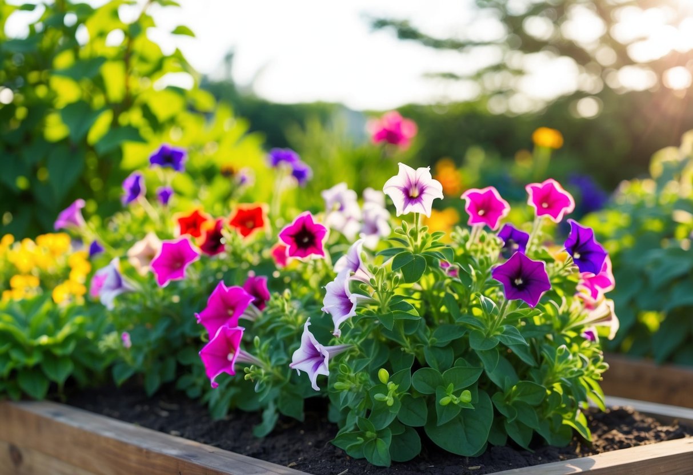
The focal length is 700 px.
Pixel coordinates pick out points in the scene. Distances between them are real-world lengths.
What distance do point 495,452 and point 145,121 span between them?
2.72 meters

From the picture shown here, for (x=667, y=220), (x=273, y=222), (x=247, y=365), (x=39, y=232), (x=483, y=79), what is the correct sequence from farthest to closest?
(x=483, y=79) → (x=39, y=232) → (x=667, y=220) → (x=273, y=222) → (x=247, y=365)

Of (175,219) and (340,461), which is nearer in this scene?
(340,461)

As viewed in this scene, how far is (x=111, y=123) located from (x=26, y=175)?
539 millimetres

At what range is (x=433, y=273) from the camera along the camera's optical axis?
5.91 feet

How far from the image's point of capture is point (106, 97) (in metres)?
3.56

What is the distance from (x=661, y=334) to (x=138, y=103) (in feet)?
9.04

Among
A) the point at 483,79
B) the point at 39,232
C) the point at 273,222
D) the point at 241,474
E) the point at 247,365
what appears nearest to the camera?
the point at 241,474

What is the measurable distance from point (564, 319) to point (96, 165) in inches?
109

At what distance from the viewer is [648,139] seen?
12.2m

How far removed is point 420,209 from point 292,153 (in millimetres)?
1680

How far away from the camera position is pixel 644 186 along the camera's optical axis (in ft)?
13.8

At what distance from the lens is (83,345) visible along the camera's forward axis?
262cm

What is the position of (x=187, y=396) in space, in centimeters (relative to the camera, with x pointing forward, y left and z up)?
(253, 58, -58)

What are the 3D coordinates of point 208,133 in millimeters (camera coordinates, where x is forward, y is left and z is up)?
(4426, 876, 660)

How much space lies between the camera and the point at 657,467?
1.66m

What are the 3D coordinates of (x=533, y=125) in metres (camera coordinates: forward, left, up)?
(12.64, -3.39, 2.02)

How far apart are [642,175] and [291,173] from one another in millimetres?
10295

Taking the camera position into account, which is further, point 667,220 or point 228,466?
point 667,220

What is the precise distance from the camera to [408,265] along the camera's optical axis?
1591 millimetres

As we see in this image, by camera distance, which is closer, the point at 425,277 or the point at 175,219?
the point at 425,277

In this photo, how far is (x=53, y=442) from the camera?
7.30ft

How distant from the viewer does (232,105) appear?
46.8 ft
